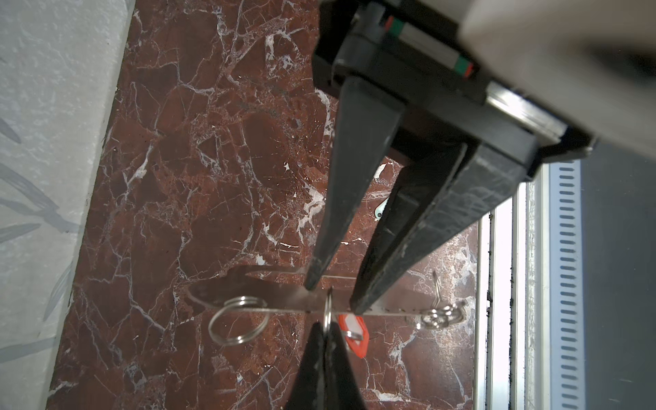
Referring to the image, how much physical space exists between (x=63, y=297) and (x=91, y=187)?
0.205 m

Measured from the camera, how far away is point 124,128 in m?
0.465

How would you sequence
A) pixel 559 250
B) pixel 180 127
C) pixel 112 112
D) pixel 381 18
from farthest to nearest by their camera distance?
pixel 112 112 → pixel 180 127 → pixel 559 250 → pixel 381 18

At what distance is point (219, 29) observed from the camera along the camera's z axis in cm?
46.3

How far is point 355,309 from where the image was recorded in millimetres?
99

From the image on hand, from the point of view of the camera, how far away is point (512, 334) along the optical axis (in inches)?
12.65

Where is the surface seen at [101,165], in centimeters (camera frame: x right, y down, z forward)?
(-45.3, -7.3, 46.2)

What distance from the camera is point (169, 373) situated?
1.267 ft

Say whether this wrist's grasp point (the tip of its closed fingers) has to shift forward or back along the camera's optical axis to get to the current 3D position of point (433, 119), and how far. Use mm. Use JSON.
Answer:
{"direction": "back", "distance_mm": 20}

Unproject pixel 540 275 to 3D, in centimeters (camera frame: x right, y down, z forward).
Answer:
(30.0, 9.3, 32.3)

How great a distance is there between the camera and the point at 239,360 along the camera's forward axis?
37.1 centimetres

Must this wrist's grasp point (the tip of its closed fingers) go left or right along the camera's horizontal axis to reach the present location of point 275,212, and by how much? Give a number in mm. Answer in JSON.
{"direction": "left", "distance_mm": 88}

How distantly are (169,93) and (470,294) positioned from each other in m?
0.632

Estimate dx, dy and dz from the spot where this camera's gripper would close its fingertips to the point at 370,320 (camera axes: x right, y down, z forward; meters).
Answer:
(0.066, 0.115, 0.256)

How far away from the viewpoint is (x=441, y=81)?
0.072 meters

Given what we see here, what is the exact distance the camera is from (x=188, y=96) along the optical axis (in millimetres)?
452

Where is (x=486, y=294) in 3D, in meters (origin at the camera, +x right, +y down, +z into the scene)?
(0.230, 0.122, 0.333)

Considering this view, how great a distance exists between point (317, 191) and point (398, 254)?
30.7 centimetres

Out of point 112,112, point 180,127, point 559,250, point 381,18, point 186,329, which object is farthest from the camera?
point 112,112

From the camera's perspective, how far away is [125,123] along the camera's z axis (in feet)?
1.528

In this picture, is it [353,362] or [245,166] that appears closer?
[353,362]

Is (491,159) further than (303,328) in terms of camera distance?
No

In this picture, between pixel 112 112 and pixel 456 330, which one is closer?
pixel 456 330

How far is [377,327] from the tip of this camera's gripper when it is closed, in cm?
29.2

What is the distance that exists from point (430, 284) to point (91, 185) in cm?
66.4

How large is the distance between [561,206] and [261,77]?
20.56 inches

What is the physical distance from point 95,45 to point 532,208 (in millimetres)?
855
